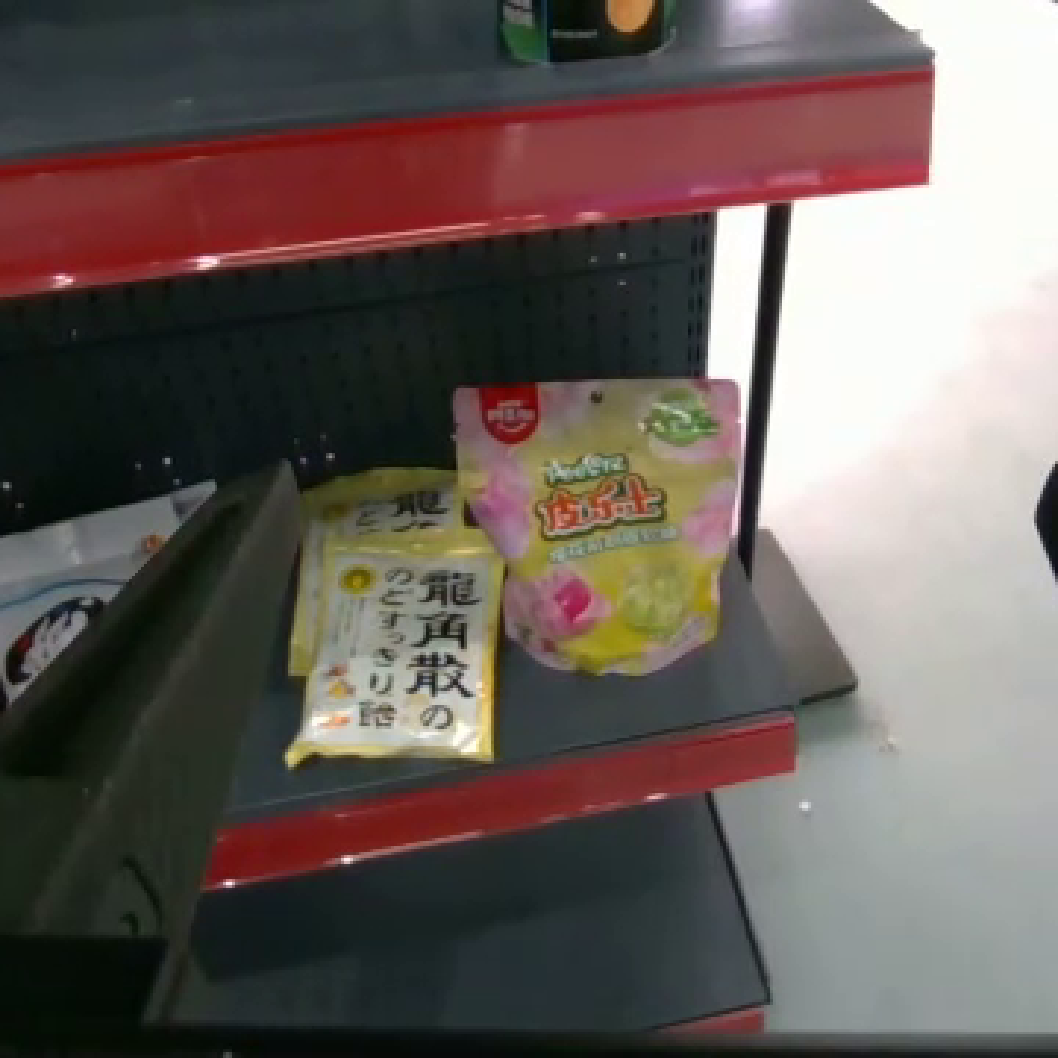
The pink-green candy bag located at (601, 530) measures 16.0 centimeters across.
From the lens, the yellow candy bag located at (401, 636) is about 66.4 centimeters away.
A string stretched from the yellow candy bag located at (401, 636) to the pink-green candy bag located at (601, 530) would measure 16.7 centimeters.
